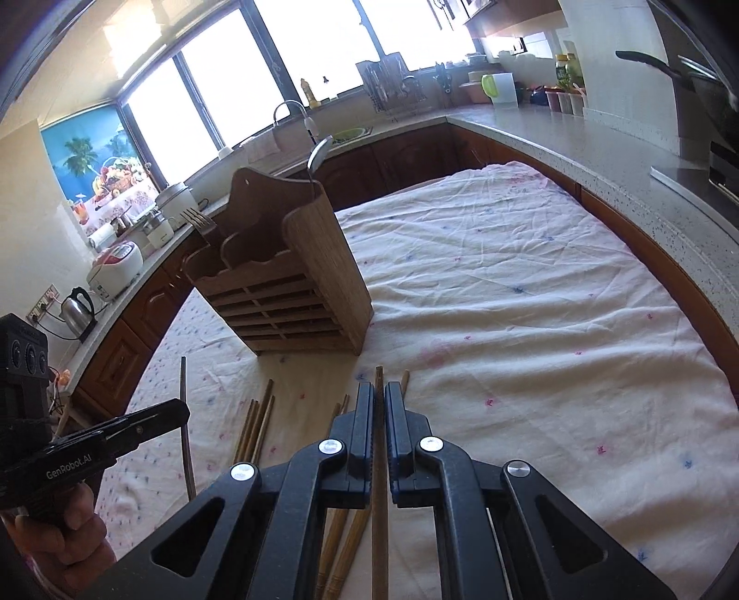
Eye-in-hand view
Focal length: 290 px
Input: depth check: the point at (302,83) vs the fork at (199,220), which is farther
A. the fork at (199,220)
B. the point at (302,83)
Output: B
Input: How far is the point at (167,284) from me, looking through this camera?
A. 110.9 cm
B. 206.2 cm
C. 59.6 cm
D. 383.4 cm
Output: A
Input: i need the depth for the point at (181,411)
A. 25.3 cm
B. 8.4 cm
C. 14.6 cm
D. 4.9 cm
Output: C
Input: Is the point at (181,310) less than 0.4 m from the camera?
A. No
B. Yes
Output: A
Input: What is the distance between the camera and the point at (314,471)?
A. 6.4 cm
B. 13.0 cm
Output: A
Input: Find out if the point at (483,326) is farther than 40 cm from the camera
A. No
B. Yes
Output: A
